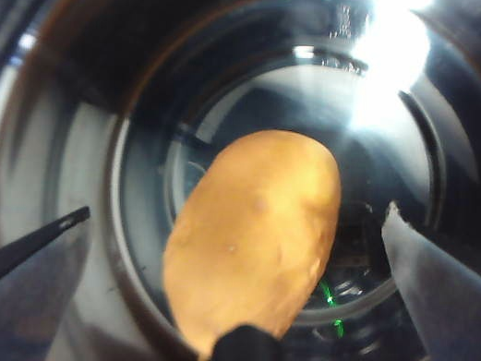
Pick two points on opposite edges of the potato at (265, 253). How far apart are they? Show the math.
Actual span ≈ 5.6 cm
Endpoints: (179, 213), (320, 279)
Apparent span = √((320 − 179)² + (279 − 213)²) = 156 px
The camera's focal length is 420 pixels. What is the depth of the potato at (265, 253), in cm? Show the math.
Distance = focal length × actual span ÷ apparent span = 420 × 5.6 ÷ 156 = 15.1 cm
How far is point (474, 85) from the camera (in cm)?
17.4
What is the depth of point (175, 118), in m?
0.221
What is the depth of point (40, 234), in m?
0.107
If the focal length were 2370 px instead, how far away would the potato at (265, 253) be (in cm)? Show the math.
Distance = focal length × actual span ÷ apparent span = 2370 × 5.6 ÷ 156 = 85.1 cm
